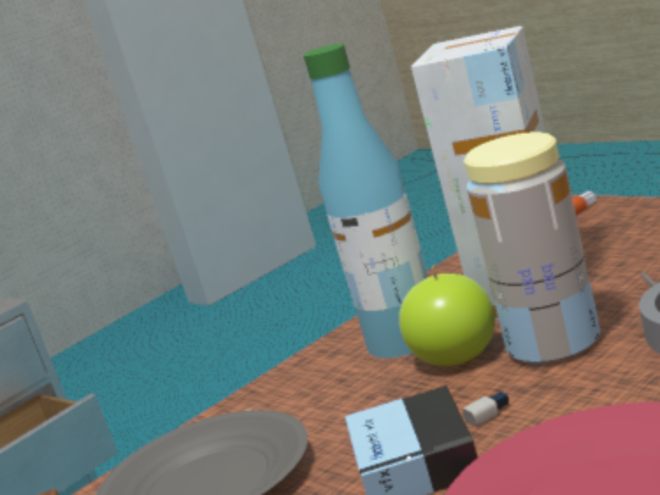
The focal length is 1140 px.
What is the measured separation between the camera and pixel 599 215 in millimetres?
1019

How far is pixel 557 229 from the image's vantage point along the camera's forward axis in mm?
737

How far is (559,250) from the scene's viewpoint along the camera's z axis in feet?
2.429

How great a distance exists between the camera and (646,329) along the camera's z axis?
2.452 feet

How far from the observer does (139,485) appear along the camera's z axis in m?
0.757

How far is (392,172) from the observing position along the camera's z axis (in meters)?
0.820
